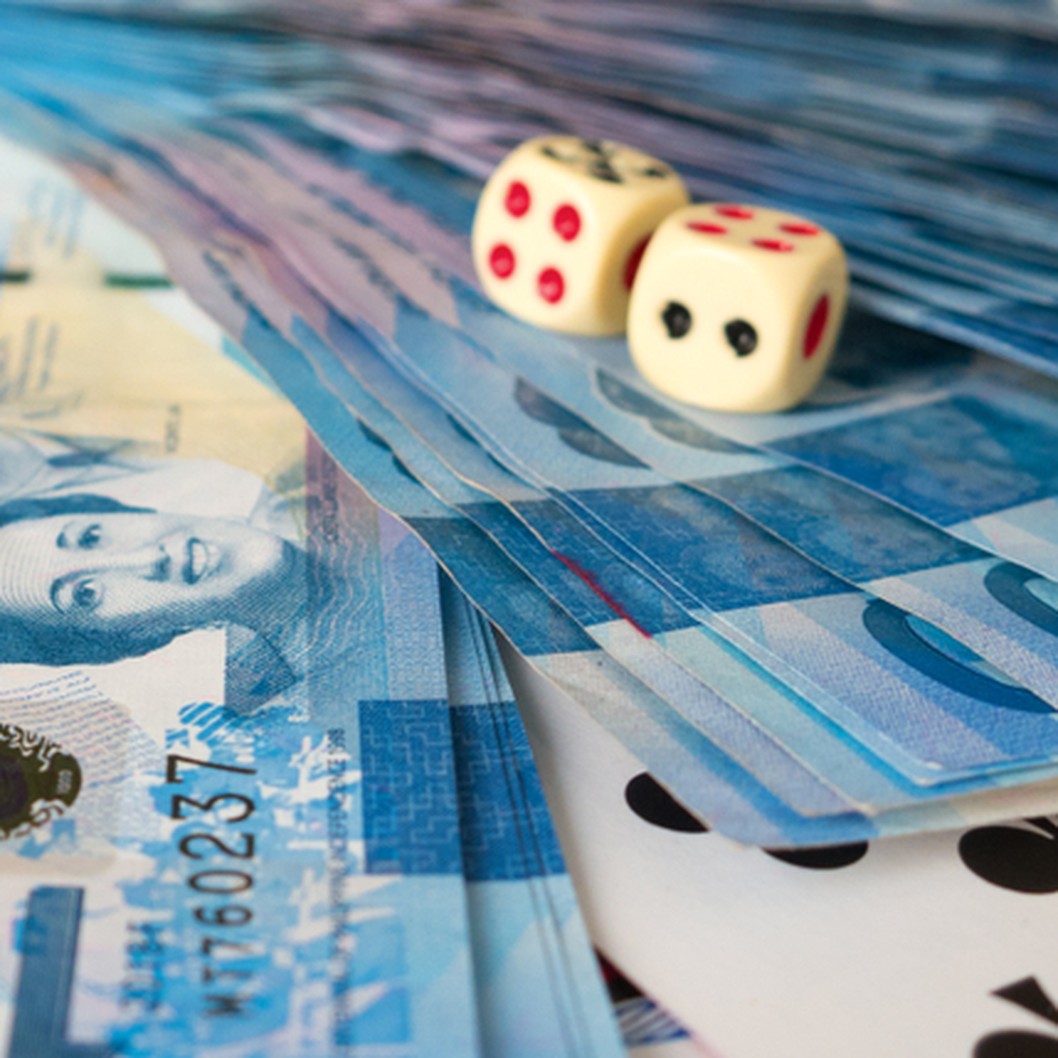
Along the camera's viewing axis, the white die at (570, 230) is 15.9 centimetres out.
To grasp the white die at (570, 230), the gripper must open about 1.5 centimetres.
